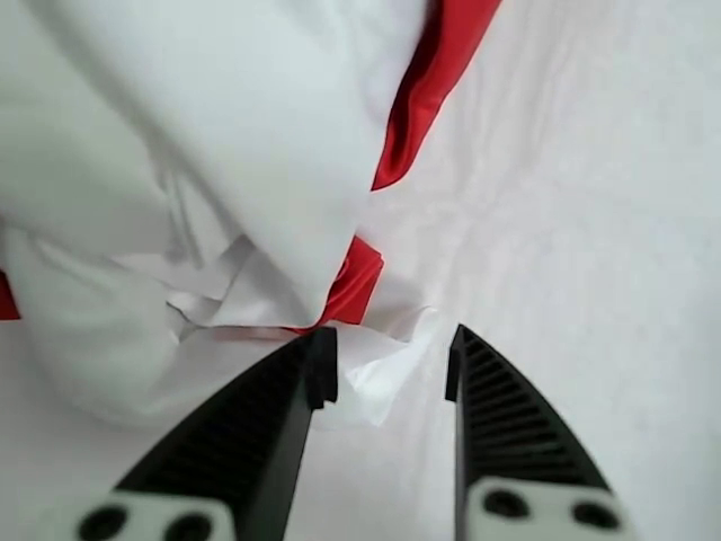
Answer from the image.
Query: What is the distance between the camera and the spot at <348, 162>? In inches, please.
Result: 4.3
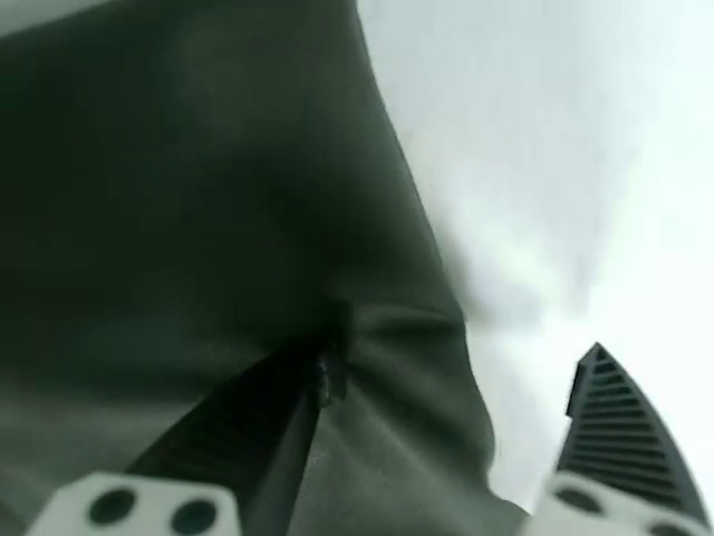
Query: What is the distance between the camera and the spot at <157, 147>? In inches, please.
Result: 4.1
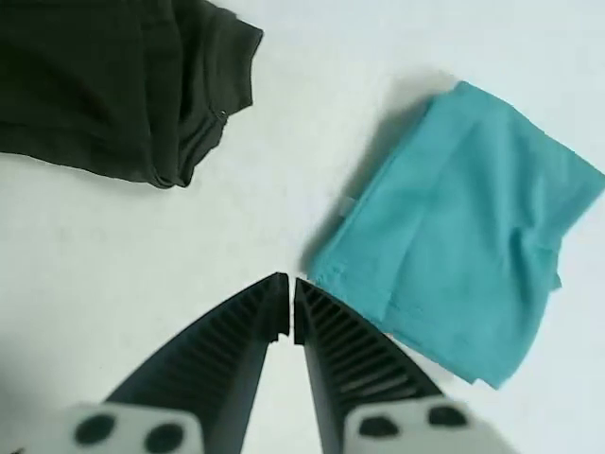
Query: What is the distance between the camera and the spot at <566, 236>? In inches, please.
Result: 12.3
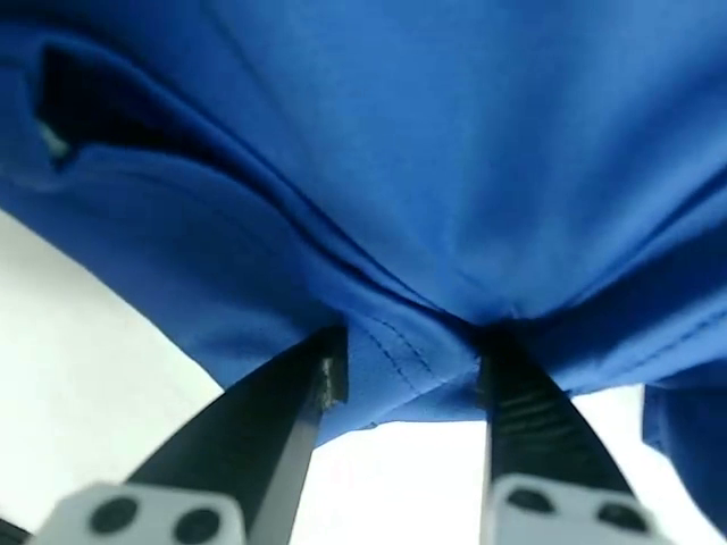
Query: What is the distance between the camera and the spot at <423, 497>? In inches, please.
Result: 6.8
